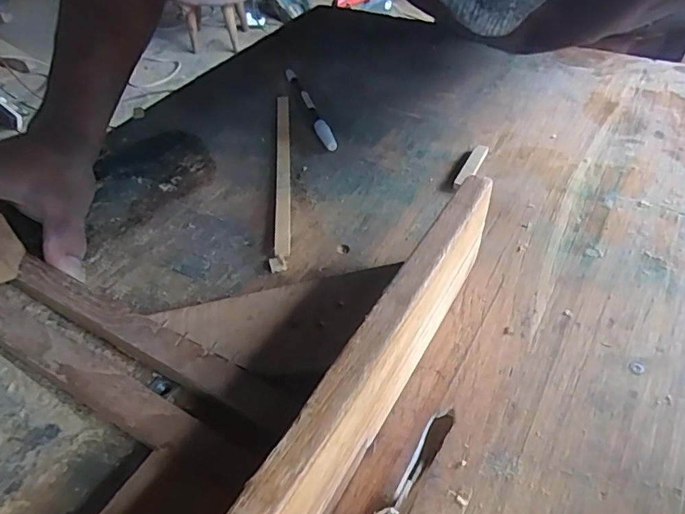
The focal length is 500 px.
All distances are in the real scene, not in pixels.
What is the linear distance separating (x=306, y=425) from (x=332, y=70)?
0.40 meters

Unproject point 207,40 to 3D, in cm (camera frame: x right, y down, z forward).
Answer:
(-59.7, -95.1, 222.6)

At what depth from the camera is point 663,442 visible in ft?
0.74

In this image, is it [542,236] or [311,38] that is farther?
[311,38]

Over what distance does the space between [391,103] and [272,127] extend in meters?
0.11

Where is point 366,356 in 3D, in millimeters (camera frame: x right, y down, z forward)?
(9, 39, 193)

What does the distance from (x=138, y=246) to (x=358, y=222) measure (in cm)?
14.8

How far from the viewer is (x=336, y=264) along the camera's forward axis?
1.040 ft

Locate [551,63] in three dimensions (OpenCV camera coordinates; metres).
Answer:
(0.207, -0.191, 0.498)

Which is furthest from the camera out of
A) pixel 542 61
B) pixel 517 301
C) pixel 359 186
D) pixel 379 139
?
pixel 542 61

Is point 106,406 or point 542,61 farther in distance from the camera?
point 542,61

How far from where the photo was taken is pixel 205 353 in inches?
9.98

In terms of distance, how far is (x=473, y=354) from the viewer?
10.45 inches

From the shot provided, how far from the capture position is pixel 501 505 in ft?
0.69

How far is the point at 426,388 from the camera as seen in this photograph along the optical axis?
0.830ft

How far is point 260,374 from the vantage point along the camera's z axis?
0.805ft

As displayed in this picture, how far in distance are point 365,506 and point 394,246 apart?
162 mm

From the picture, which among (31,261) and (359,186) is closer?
(31,261)

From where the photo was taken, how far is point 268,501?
15.6 centimetres

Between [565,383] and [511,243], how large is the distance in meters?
0.10

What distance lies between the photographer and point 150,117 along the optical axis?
0.46 metres

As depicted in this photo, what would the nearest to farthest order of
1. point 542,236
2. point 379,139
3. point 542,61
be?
point 542,236, point 379,139, point 542,61
